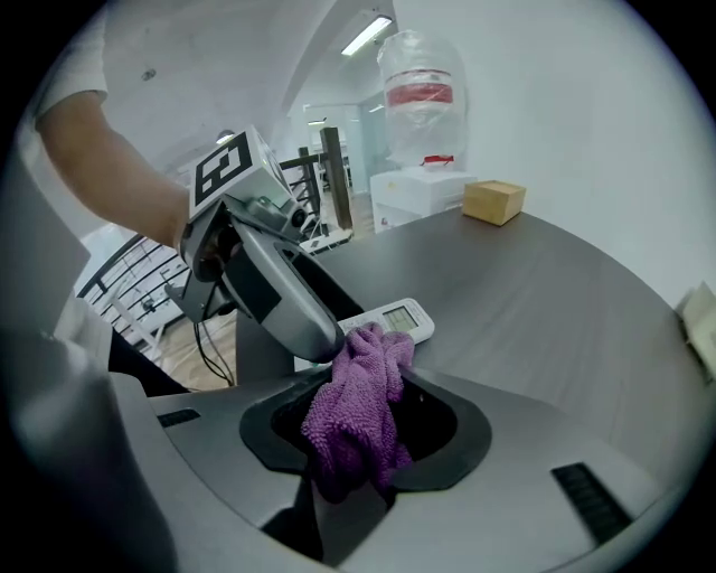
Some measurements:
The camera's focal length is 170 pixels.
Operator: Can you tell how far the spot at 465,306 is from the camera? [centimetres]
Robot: 18.5 centimetres
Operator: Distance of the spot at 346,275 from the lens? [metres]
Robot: 0.260 metres
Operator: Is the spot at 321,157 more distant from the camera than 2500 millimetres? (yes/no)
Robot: no
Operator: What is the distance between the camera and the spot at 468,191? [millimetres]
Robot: 361 millimetres
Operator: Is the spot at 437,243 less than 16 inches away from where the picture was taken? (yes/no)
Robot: yes
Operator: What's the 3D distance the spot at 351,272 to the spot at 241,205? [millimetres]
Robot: 186 millimetres
